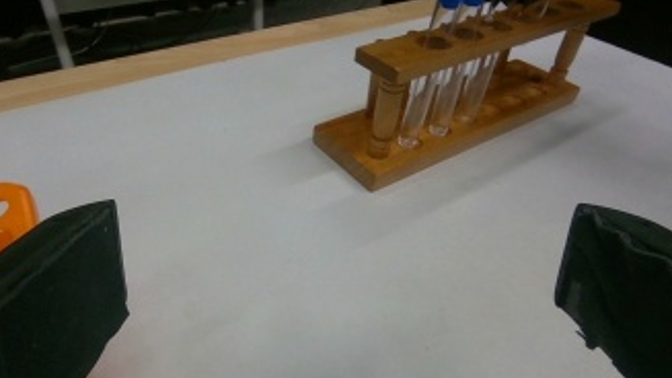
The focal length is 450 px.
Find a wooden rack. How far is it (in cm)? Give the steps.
Position in the image: (529, 91)
Endpoints: (315, 142), (618, 6)
Apparent size = √((618 - 315)² + (142 - 6)²) = 332 px
Actual size ≈ 25.8 cm
Depth = focal length × actual size / apparent size = 450 × 25.8 / 332 = 35.0 cm
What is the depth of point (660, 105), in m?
0.40
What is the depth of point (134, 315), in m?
0.22
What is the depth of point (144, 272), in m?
0.24
